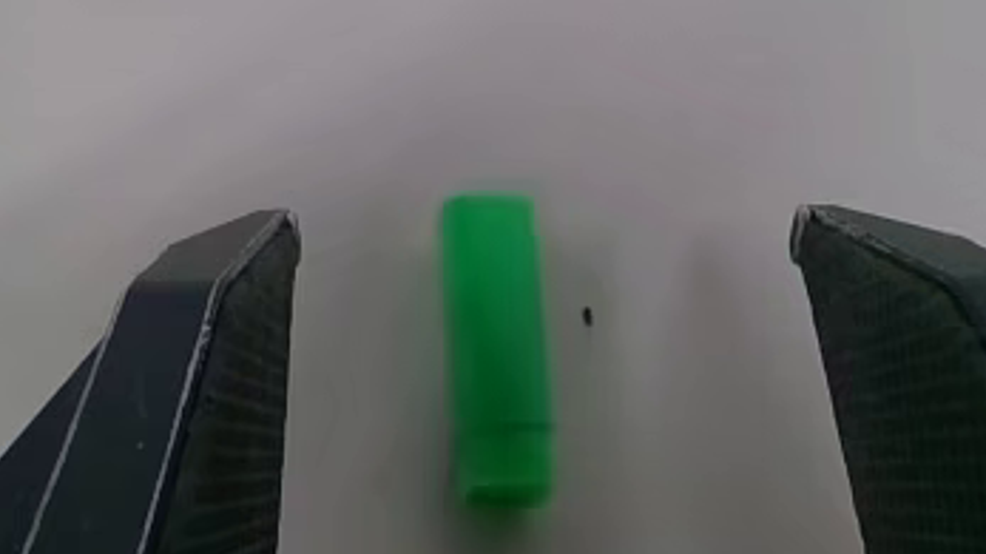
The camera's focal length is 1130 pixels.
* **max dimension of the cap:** 3.2 cm
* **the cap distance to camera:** 10.7 cm
